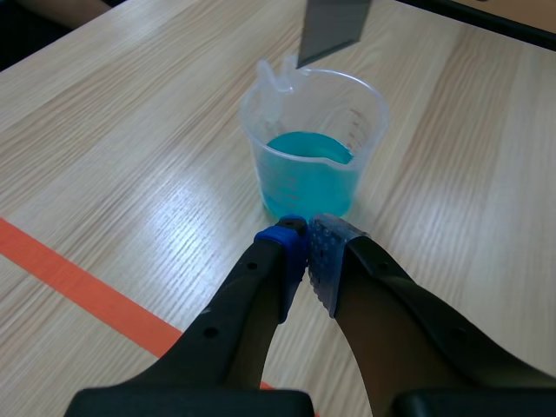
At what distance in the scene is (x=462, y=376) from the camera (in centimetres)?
5.6

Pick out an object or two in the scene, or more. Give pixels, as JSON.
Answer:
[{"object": "blue beaker", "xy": [313, 148]}]

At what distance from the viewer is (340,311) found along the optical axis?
107 mm

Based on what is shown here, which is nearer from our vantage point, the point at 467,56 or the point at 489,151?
the point at 489,151

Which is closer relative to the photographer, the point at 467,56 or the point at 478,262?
the point at 478,262

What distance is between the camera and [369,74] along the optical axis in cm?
38.5

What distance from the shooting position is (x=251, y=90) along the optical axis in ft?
0.750

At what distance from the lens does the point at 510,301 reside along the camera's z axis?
0.248m

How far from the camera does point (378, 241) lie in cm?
26.8

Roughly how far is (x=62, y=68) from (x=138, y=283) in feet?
0.879

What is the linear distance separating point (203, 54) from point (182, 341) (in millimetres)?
387

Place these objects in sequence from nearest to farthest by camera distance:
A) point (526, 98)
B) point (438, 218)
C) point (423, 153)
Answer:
point (438, 218) < point (423, 153) < point (526, 98)

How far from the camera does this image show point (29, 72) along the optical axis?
34.7 cm

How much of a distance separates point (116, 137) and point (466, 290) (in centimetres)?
31.7

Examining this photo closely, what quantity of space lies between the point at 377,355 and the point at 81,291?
0.217 meters

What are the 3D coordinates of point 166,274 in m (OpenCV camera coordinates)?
(-0.081, 0.042, 0.242)

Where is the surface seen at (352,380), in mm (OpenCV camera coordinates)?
(44, 103, 212)

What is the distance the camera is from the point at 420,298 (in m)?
0.074
